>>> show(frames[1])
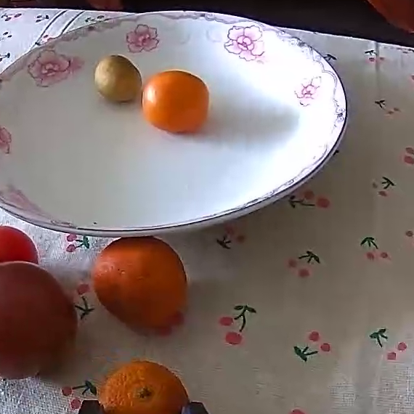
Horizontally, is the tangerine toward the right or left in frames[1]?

left

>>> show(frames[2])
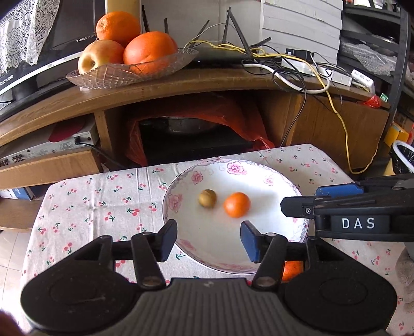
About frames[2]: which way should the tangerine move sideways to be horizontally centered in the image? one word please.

right

